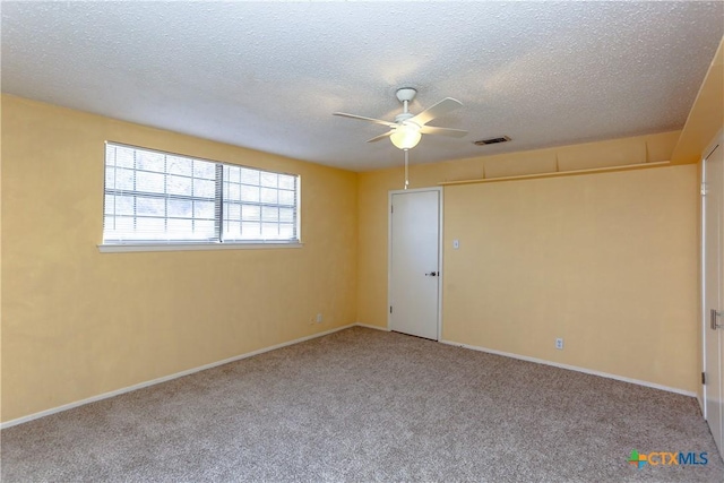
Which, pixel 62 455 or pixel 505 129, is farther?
pixel 505 129

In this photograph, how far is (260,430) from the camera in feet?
8.65

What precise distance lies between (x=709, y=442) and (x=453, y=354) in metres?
2.31

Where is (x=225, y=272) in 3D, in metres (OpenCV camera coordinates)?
(-1.53, 0.34, 4.06)

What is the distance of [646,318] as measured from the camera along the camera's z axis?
11.6ft

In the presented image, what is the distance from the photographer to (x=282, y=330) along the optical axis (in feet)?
15.4

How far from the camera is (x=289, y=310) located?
15.6 ft

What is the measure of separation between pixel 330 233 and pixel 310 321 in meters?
1.31

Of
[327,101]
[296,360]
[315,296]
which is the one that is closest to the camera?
[327,101]

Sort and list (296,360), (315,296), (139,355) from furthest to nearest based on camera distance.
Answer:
(315,296), (296,360), (139,355)

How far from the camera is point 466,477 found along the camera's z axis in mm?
2131

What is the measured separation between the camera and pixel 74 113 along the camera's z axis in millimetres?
2979

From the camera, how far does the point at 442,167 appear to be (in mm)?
4980

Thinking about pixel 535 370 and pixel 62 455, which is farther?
pixel 535 370

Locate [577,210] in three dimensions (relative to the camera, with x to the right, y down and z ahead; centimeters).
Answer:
(232, -33, 389)

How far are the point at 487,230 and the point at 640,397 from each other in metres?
2.23

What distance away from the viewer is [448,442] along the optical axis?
2494mm

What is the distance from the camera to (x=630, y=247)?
3.60m

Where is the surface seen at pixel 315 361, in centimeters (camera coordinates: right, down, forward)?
(-53, 137, 411)

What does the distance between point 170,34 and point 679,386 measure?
15.9 ft

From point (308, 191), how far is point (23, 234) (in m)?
2.99

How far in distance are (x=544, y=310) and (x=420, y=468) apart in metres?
2.65

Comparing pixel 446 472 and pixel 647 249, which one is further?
pixel 647 249
